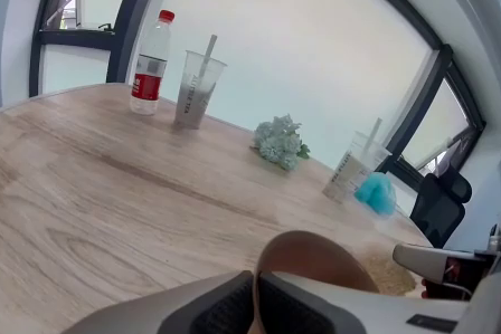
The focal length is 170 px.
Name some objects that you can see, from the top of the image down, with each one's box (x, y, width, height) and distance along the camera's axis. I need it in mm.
1. clear plastic bottle: [130, 10, 44, 105]; 256 mm
2. clear plastic cup: [174, 50, 53, 78]; 312 mm
3. pale green flower: [253, 115, 56, 55]; 371 mm
4. clear plastic cup: [323, 132, 67, 70]; 314 mm
5. blue object: [355, 172, 41, 44]; 450 mm

